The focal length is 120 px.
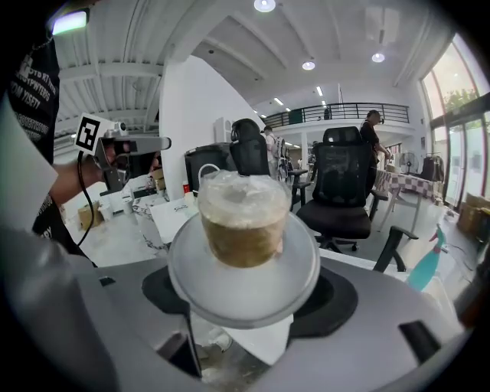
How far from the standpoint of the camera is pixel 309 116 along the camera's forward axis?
4995mm

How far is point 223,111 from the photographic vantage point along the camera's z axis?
100.80 inches

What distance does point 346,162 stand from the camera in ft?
2.663

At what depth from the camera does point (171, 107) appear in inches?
41.15

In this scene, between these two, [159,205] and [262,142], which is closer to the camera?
[262,142]

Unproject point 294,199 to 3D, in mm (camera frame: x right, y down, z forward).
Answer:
(458, 45, 1035)

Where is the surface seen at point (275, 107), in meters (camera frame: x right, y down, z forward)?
(1.890, -5.545, 6.220)

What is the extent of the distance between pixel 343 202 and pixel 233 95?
362.9cm

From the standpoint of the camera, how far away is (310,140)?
18.342 feet

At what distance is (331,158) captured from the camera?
2.962 feet

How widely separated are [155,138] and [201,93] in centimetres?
297.2

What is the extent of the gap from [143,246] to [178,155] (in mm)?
1417

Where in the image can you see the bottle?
(243, 231)

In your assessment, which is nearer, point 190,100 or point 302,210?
point 302,210

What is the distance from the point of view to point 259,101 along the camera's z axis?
611.7cm

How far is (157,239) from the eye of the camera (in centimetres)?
127.3

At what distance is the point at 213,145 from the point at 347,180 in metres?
1.327

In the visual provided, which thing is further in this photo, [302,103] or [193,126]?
[302,103]
